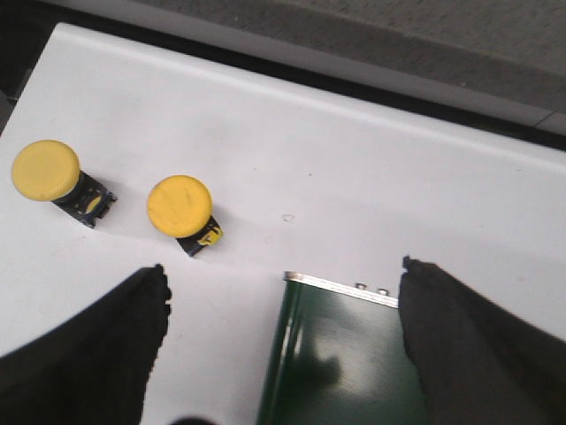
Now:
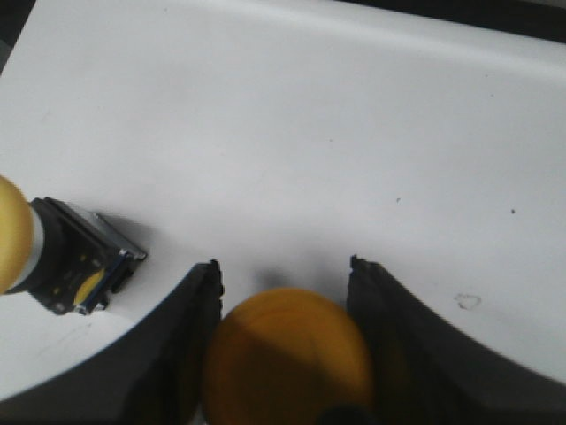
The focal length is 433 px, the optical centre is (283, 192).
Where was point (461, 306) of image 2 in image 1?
[284, 220]
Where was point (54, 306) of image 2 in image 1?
[76, 213]
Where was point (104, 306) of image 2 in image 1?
[93, 226]
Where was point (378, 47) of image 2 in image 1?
[248, 90]
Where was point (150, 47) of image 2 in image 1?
[117, 84]
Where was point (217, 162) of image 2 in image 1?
[158, 149]
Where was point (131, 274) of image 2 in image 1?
[108, 208]
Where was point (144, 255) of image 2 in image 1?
[115, 198]
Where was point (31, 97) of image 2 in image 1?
[42, 110]
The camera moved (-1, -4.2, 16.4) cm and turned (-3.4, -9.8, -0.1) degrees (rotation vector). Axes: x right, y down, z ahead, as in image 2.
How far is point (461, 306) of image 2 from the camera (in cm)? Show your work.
In image 1: (284, 220)
Lens distortion: small
Corrected for the turn = (284, 220) rotated by (3.4, 9.8, 0.1) degrees = (359, 194)
Disparity in y = 194 − 306 = -112 px
Pixels from centre = 194 − 192 = 2 px
Depth = (focal length × move down − pixels from centre × move ahead) / disparity = (433 × (-4.2) − 2 × 16.4) / (-112) = (-1818.6 − 32.8) / (-112) = -1851.4 / (-112) = 16.5 cm
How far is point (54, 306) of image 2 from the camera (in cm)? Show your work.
In image 1: (76, 213)
Lens distortion: small
Corrected for the turn = (76, 213) rotated by (3.4, 9.8, 0.1) degrees = (161, 186)
Disparity in y = 186 − 306 = -120 px
Pixels from centre = 186 − 192 = -6 px
Depth = (focal length × move down − pixels from centre × move ahead) / disparity = (433 × (-4.2) − (-6) × 16.4) / (-120) = (-1818.6 − (-98.4)) / (-120) = -1720.2 / (-120) = 14.3 cm
